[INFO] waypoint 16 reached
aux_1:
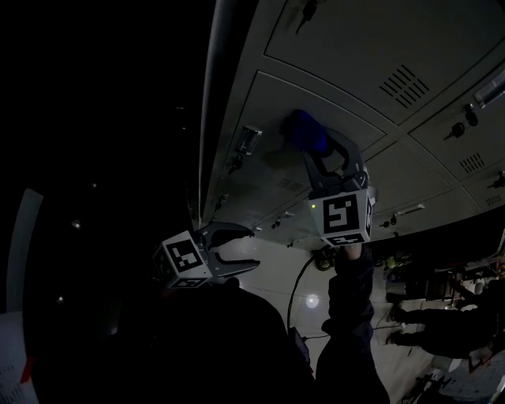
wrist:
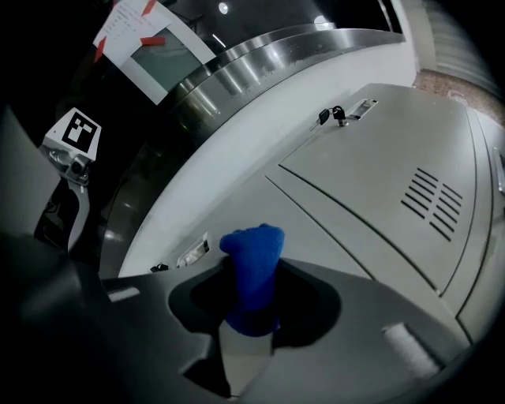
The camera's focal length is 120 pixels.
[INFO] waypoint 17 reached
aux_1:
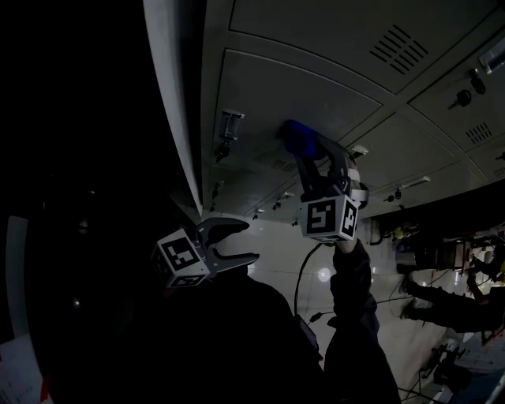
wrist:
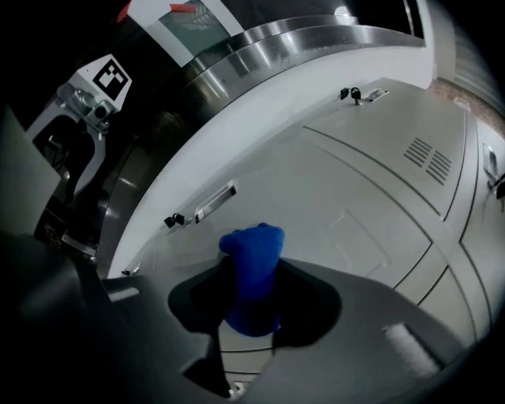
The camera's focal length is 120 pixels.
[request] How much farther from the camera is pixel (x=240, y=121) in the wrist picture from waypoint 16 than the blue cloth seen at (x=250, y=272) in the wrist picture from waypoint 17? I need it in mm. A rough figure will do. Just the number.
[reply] 146
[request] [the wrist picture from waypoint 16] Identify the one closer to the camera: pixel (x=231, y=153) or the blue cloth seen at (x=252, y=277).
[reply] blue cloth seen at (x=252, y=277)
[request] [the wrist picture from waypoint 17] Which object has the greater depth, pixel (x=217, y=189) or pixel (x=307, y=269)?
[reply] pixel (x=217, y=189)
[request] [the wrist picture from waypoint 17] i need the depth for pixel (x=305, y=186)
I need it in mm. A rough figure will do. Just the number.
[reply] 140
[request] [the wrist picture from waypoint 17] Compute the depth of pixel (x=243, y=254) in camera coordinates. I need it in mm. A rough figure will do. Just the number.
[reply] 79
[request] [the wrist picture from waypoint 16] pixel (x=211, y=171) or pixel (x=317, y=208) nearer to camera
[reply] pixel (x=317, y=208)
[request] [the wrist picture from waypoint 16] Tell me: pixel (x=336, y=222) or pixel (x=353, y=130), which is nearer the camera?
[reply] pixel (x=336, y=222)
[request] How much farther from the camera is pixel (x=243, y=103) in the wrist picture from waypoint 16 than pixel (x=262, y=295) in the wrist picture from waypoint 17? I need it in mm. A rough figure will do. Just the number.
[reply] 95
